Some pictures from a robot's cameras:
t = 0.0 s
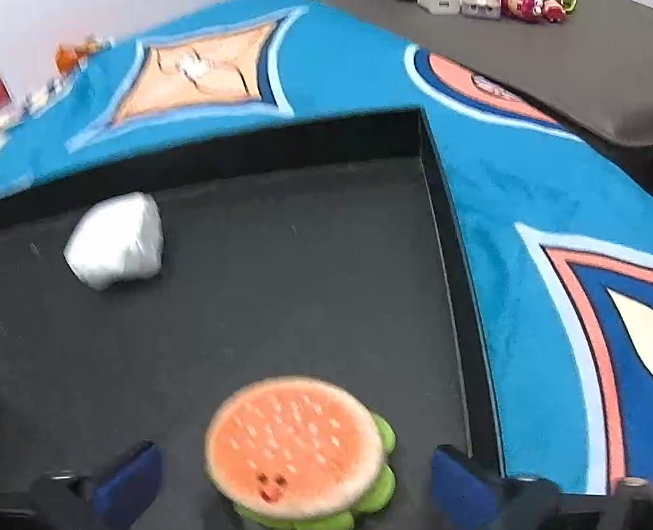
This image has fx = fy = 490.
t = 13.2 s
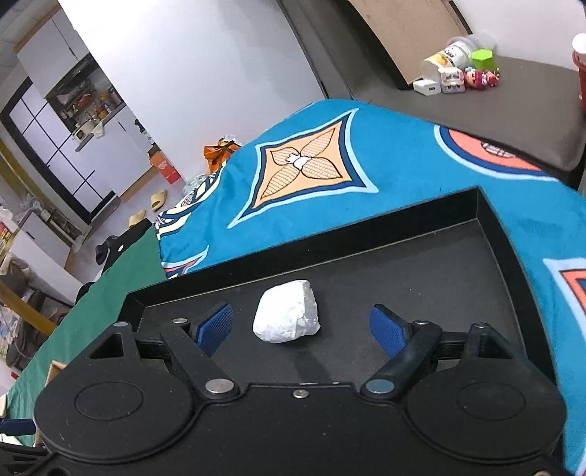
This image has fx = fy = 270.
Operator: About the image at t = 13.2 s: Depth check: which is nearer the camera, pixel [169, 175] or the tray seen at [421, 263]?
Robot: tray seen at [421, 263]
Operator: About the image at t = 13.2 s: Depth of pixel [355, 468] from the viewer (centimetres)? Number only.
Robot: 3.4
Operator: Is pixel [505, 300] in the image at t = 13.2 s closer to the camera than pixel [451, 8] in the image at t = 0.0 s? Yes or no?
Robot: Yes.
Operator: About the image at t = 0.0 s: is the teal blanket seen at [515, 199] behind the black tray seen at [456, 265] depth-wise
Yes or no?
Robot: Yes.
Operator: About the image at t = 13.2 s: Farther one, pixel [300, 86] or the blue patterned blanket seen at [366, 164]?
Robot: pixel [300, 86]
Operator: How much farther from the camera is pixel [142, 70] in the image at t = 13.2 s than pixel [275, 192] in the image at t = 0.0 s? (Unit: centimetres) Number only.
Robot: 64.9
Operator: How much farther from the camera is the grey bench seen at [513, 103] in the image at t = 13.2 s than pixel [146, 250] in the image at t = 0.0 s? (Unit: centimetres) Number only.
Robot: 6.4
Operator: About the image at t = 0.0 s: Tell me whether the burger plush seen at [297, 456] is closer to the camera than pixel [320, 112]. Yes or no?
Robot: Yes.
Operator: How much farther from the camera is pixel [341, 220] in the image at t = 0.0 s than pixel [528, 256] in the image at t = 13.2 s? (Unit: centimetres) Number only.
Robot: 9.3
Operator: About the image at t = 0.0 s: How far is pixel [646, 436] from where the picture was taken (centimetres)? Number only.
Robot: 14.6
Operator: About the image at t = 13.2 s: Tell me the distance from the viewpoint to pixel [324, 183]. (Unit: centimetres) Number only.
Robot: 29.8
